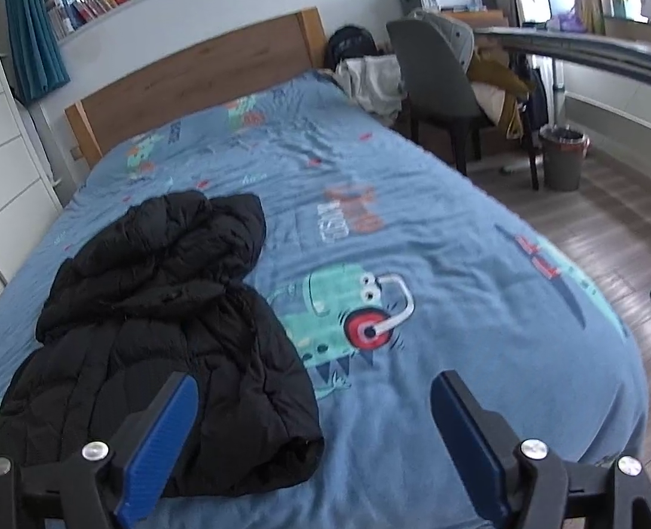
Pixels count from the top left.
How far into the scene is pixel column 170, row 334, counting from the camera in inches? 18.1 in
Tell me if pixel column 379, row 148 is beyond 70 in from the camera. no
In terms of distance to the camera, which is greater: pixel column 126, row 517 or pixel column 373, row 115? pixel column 373, row 115
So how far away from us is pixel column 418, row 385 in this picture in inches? 15.1 in
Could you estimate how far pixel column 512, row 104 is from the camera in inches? 48.5 in
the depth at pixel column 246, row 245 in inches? 24.2 in
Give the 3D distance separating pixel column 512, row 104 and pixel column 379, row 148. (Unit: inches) 28.1 in
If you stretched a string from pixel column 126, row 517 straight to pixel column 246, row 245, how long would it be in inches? 22.6 in
